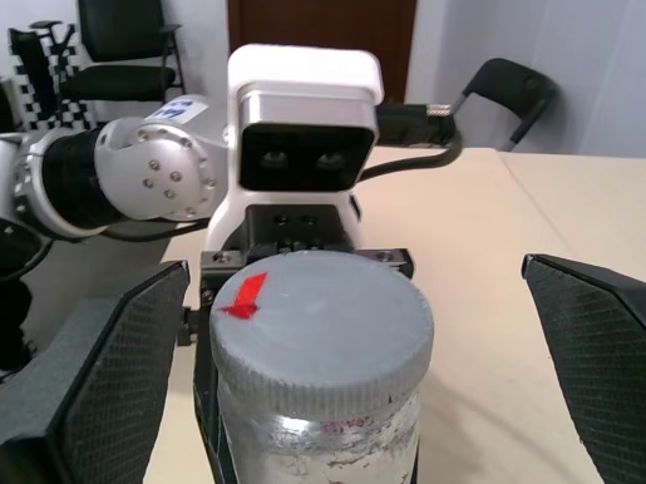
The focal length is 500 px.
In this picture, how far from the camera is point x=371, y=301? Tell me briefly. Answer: 10.4 cm, roughly.
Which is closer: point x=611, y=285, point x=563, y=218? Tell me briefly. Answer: Point x=611, y=285, it seems.
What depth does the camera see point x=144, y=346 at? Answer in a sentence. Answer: It's 7.9 cm away.
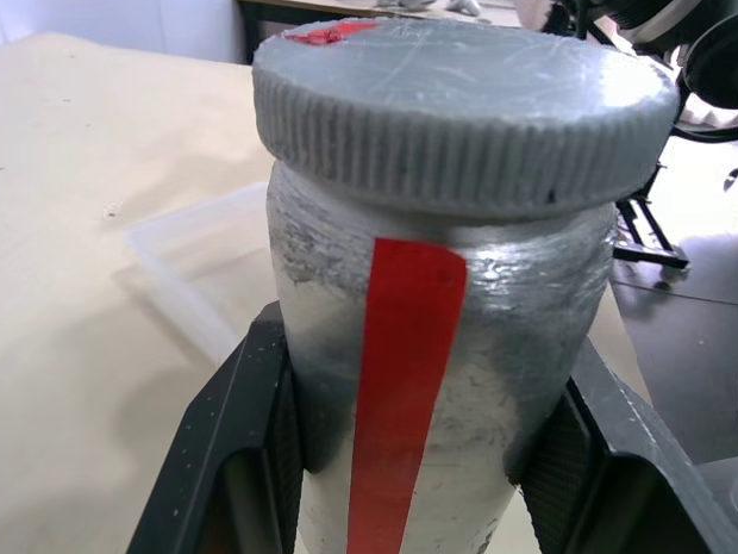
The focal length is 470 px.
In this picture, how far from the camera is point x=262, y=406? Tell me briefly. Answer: 6.2 cm, roughly.
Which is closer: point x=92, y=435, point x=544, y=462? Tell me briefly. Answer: Point x=544, y=462, it seems.
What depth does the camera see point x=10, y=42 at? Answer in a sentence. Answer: It's 61.0 cm away.
